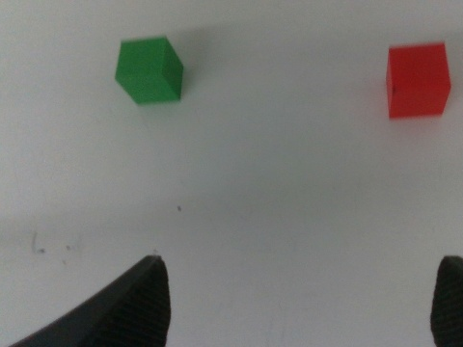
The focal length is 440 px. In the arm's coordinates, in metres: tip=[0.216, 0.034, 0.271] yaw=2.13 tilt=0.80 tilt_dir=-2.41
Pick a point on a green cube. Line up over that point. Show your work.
Green cube: pixel (149, 68)
Spot straight below the gripper: (342, 346)
Error right in the picture ≈ -0.178 m
Error up in the picture ≈ 0.259 m
Picture right, in the arm's axes = (cos(yaw), sin(yaw)) = (cos(2.13), sin(2.13)) = (-0.531, 0.848)
Picture up, in the arm's axes = (-sin(yaw), cos(yaw)) = (-0.848, -0.531)
Move = error right × picture right + error up × picture up = -0.178 × (-0.531, 0.848) + 0.259 × (-0.848, -0.531) = (-0.125, -0.288) m
Target = tip + move = (0.216, 0.034) + (-0.125, -0.288) = (0.091, -0.254) m
Distance to move = √((-0.125)² + (-0.288)²) = 0.314 m
Lined up to begin with (within 0.02 m)? 0.314 ≥ 0.02, so no
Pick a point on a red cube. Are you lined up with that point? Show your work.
Red cube: pixel (417, 70)
Spot straight below the gripper: (342, 346)
Error right in the picture ≈ 0.081 m
Error up in the picture ≈ 0.223 m
Picture right, in the arm's axes = (cos(yaw), sin(yaw)) = (cos(2.13), sin(2.13)) = (-0.531, 0.848)
Picture up, in the arm's axes = (-sin(yaw), cos(yaw)) = (-0.848, -0.531)
Move = error right × picture right + error up × picture up = 0.081 × (-0.531, 0.848) + 0.223 × (-0.848, -0.531) = (-0.232, -0.050) m
Target = tip + move = (0.216, 0.034) + (-0.232, -0.050) = (-0.016, -0.016) m
Distance to move = √((-0.232)² + (-0.050)²) = 0.237 m
Lined up (within 0.02 m)? 0.237 ≥ 0.02, so no
